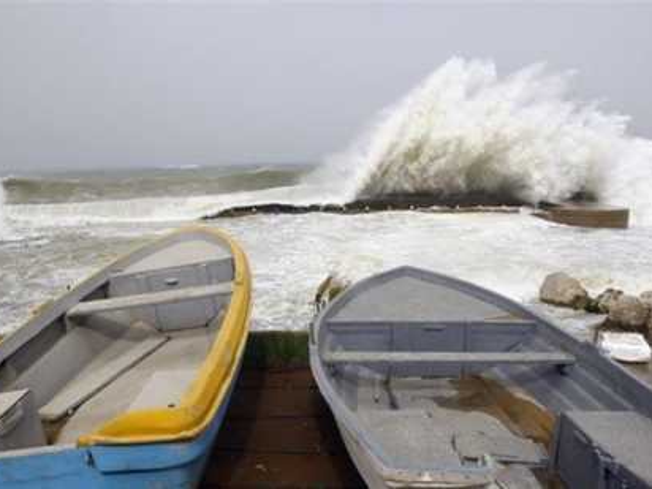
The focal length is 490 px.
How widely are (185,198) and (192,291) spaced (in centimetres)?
2161

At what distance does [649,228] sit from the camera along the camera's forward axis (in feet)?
45.3

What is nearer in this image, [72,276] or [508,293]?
[508,293]

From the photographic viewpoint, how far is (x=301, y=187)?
28.0m

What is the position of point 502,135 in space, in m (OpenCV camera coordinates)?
(6.99, -4.32, 19.49)

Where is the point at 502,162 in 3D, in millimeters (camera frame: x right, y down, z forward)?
(6977, -3252, 19440)

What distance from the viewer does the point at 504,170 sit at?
19439 millimetres

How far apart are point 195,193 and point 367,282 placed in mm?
25931

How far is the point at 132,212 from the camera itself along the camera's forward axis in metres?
21.0

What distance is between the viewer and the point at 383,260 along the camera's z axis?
1015 centimetres

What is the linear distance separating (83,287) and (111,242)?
1040 cm

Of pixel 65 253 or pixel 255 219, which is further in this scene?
pixel 255 219

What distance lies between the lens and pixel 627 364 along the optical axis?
412 centimetres

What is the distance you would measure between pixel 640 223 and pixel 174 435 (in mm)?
16488

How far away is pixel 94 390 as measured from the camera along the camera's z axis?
11.3 feet

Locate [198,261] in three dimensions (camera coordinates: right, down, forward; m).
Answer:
(-1.28, 0.17, 4.98)

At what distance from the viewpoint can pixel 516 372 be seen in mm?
3473

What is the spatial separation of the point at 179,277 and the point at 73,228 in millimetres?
14445

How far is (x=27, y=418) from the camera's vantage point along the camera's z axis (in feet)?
8.84

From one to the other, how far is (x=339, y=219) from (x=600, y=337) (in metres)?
12.0

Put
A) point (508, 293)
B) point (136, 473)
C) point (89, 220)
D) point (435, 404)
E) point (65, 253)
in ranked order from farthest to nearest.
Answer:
point (89, 220)
point (65, 253)
point (508, 293)
point (435, 404)
point (136, 473)

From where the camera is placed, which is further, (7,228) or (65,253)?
(7,228)

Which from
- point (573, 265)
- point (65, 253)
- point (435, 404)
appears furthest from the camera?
point (65, 253)
